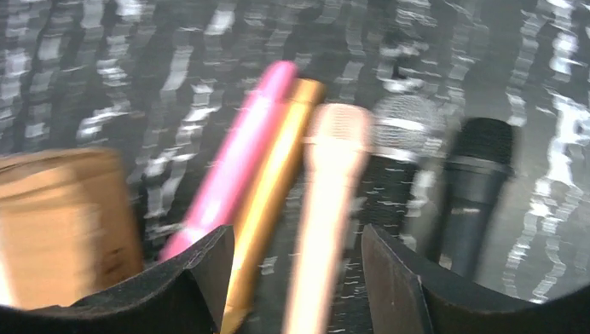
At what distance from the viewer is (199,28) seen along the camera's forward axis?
38.8 cm

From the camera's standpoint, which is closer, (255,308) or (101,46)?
(255,308)

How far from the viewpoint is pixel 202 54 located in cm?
38.3

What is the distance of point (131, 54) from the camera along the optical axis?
0.416 metres

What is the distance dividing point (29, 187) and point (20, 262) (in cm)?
4.5

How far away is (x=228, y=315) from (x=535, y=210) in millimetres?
252

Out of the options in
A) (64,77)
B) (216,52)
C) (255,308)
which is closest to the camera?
(255,308)

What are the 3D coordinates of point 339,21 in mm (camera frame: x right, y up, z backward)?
(40, 130, -336)

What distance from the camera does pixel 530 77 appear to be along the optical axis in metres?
0.278

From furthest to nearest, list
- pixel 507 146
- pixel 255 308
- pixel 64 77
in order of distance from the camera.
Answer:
pixel 64 77 → pixel 255 308 → pixel 507 146

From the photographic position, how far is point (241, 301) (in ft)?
1.008

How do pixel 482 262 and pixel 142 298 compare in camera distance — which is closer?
pixel 142 298

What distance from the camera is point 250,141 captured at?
12.73 inches

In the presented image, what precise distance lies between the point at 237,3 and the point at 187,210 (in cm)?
21.2

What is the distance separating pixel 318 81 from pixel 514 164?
174 mm

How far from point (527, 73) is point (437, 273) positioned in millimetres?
254

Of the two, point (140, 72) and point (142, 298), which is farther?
point (140, 72)

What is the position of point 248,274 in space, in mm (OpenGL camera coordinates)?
(-39, -91, -309)

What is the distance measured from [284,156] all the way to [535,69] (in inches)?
8.03

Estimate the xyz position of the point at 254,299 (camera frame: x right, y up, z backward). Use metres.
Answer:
(-0.037, -0.121, -0.331)

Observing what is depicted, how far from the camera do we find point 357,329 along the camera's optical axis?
0.891ft

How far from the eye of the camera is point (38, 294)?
0.201 meters

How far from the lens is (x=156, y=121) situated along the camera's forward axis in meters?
0.394
